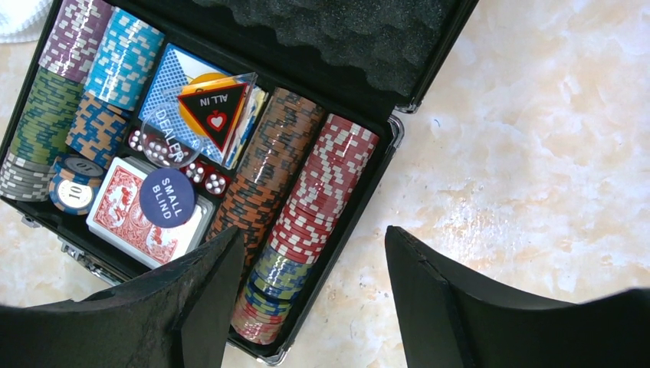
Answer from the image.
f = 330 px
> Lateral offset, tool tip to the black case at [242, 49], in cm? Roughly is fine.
For the black case at [242, 49]: 6 cm to the left.
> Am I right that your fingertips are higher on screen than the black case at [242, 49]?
No.
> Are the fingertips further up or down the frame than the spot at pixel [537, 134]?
In the frame, the fingertips appear further down.
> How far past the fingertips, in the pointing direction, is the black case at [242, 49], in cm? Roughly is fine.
15 cm forward.
